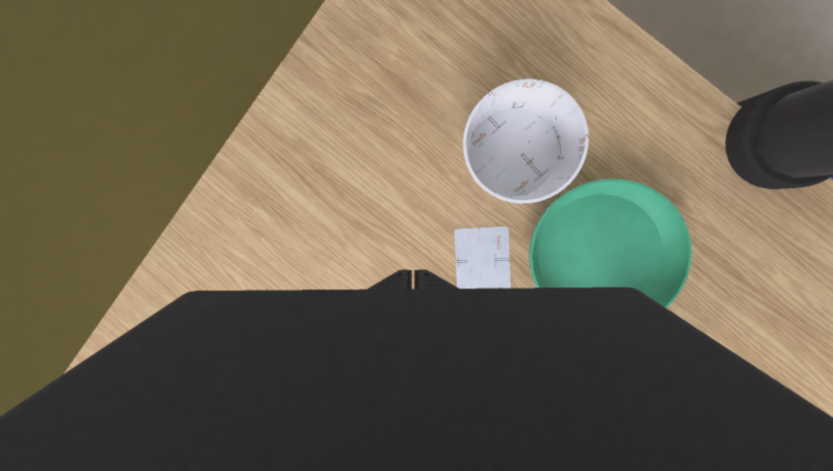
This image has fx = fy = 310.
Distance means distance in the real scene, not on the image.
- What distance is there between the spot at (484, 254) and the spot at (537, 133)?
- About 13 cm
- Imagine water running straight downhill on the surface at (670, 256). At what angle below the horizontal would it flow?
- About 45 deg
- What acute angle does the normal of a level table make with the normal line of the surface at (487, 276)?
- About 0 deg
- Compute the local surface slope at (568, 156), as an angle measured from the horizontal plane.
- About 83 deg
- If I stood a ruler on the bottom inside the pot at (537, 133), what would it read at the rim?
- About 5 cm
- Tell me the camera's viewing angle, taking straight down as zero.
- About 7 deg
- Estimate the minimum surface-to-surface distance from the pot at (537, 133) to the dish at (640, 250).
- About 1 cm
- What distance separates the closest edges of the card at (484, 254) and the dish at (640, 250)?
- About 2 cm
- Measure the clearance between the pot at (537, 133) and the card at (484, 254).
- About 3 cm
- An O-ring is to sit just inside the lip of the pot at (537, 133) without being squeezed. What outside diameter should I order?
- About 10 cm
